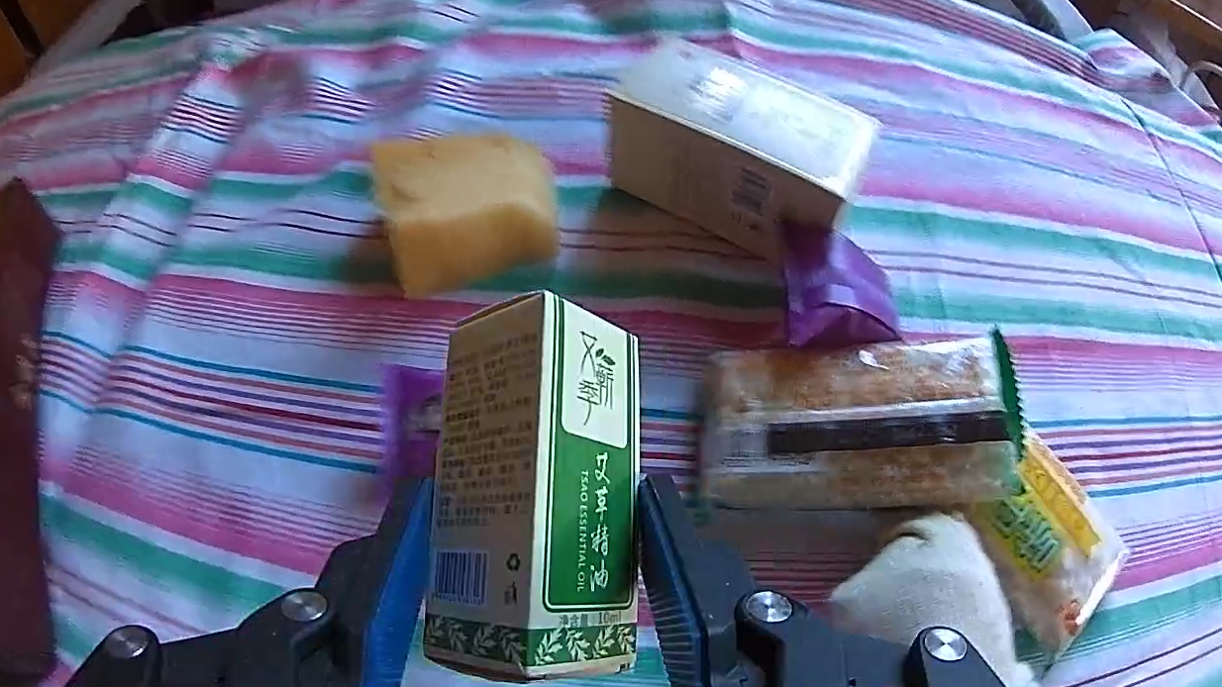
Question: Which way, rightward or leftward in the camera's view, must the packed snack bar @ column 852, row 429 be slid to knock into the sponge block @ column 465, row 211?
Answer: leftward

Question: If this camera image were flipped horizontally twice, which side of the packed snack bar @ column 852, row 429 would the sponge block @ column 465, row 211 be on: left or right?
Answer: left

